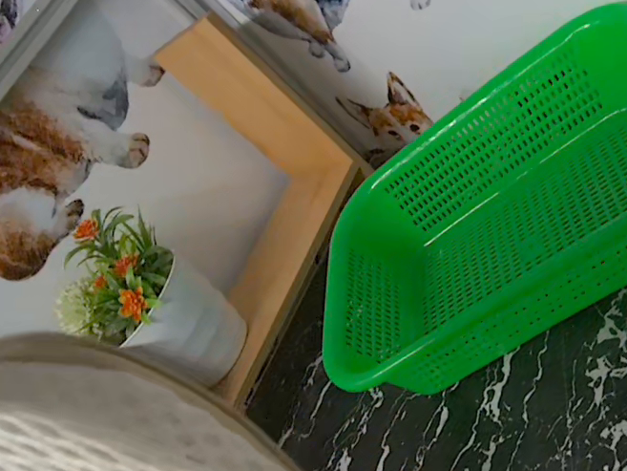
So which is further, the spot at column 44, row 304 or the spot at column 147, row 321? Answer in a sentence. The spot at column 44, row 304 is deeper.
Range to the spot at column 103, row 245? Tell me briefly. Roughly 752 millimeters from the viewpoint.
distance from the spot at column 103, row 245 to the spot at column 488, row 415? Tell me briefly. Just about 442 millimeters.
Estimate depth: the spot at column 382, row 171. Tell me briefly. Depth: 722 millimeters.
Camera-to-spot at column 303, row 330 range? Answer in a sentence. I'd say 859 millimeters.
How much is the distance from the spot at column 44, row 304 to the spot at column 575, row 319? Tell me briefly. About 602 millimeters.
What's the distance to the spot at column 575, row 319 from the camera position? Answer in a sentence. I'd say 518 millimeters.
Find out if the spot at column 488, row 415 is farther than 400 millimeters from the camera yes
